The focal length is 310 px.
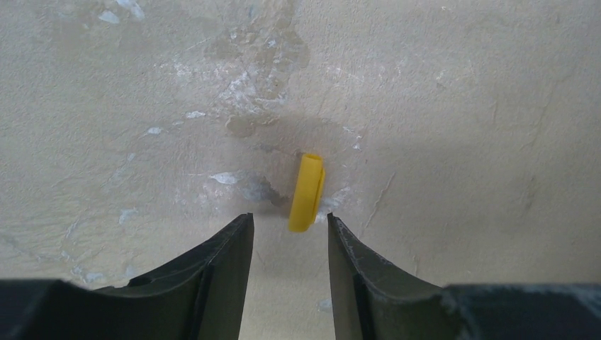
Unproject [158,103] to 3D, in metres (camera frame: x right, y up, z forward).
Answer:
(-0.072, 0.034, 0.149)

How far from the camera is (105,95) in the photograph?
0.479ft

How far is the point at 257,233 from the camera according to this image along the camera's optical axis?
0.174 meters

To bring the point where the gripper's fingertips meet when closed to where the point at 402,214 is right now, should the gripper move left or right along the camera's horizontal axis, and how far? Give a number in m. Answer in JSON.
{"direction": "right", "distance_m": 0.064}

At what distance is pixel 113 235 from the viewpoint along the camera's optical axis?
170 mm

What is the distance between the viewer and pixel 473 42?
14.8 centimetres

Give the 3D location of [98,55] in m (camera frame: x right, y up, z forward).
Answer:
(-0.097, 0.055, 0.140)

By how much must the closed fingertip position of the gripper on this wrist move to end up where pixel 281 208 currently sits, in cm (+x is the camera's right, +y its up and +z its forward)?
(-0.6, 0.4, 2.2)

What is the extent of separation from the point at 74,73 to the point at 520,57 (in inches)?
8.57

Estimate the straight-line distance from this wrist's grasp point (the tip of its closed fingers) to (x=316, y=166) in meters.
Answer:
0.032

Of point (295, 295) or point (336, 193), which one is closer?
point (336, 193)

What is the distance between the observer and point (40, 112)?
0.483 feet

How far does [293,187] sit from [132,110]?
90 millimetres

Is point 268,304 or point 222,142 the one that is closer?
point 222,142

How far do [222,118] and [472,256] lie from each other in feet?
0.555

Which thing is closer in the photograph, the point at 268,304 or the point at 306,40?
the point at 306,40

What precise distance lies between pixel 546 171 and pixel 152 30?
0.220 m

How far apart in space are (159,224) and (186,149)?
4.8 cm

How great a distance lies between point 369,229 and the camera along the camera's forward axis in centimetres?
17.8

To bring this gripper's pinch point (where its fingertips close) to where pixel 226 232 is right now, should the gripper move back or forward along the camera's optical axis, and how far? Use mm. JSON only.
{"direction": "back", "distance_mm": 34}

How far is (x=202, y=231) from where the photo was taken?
0.564 ft

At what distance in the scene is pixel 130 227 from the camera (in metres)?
0.169

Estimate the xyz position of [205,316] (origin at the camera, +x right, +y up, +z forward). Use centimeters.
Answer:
(-2.5, -3.6, 7.6)

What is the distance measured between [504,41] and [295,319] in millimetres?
196

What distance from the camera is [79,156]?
0.508 ft
